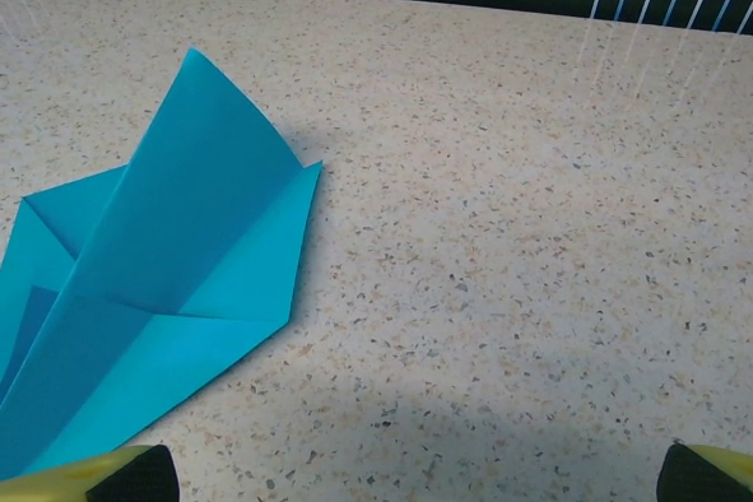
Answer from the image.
Say whether the arm needs to shift left or right to align with the paper plane at pixel (153,294).
left
Along the approach direction, how far is the paper plane at pixel (153,294) past the fingertips, in cm? Leave out the unit.
11.0
